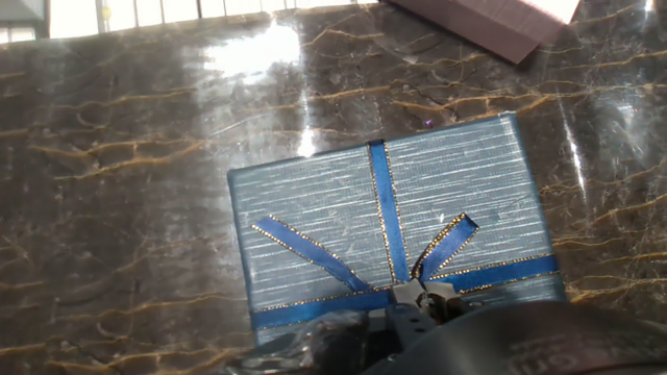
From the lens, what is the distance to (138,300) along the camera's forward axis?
324mm

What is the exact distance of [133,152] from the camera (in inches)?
13.16

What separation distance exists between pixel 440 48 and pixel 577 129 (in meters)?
0.120

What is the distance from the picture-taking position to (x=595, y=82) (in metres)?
0.361

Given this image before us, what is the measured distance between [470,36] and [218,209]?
22.5 centimetres

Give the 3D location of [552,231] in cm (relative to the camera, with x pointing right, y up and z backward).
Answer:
(15.6, -3.0, -34.7)

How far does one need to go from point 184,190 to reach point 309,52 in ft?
0.442

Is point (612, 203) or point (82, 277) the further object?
point (612, 203)

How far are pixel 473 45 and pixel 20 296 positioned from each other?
1.205ft

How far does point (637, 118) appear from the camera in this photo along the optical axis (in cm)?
36.0

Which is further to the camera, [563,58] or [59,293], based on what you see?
[563,58]

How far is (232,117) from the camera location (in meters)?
0.342

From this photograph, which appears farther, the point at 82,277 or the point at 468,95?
the point at 468,95

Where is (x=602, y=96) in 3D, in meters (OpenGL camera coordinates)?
(0.199, 0.072, -0.360)

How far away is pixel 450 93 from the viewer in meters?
0.353

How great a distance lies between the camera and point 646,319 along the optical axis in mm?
346

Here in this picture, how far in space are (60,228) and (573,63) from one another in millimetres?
391

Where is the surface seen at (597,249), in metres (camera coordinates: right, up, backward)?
(0.189, -0.043, -0.348)

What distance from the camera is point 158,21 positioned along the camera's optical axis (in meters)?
0.347

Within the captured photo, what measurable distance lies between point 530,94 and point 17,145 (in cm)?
37.2

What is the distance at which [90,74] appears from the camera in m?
0.339
